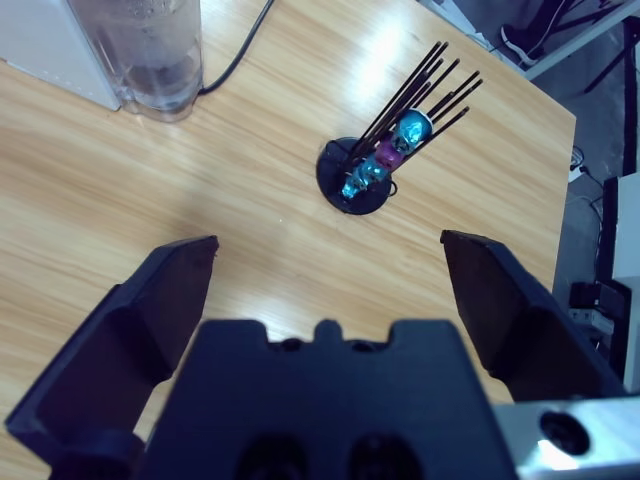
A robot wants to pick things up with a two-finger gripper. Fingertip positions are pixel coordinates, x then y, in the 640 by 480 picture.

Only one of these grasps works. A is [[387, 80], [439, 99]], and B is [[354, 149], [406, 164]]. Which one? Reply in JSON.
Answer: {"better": "A", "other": "slips"}

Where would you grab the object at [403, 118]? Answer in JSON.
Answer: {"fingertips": [[398, 86], [425, 107]]}

